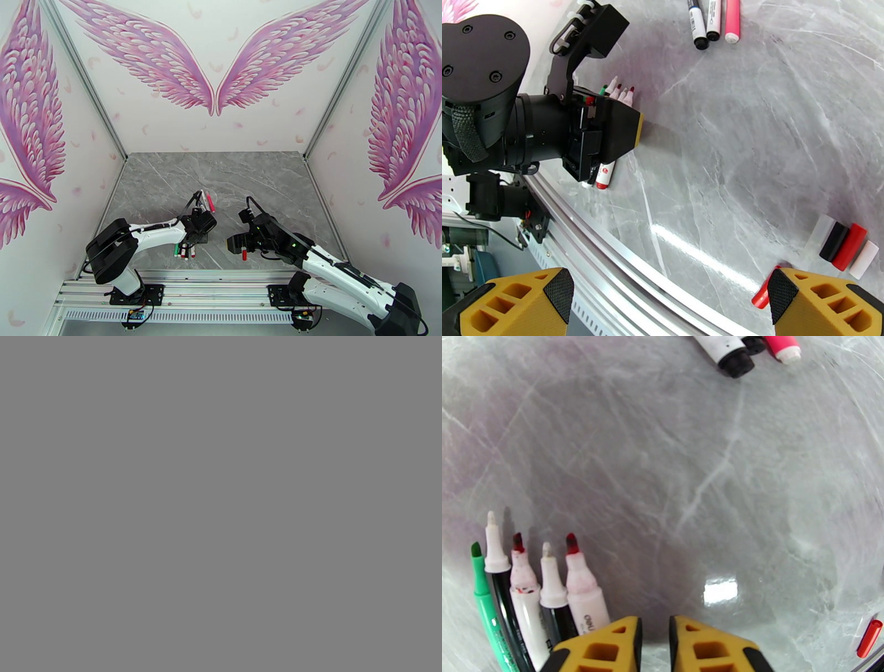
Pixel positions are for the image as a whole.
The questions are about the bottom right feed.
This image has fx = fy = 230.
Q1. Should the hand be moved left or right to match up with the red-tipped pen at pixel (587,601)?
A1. Left for the red-tipped pen at pixel (587,601).

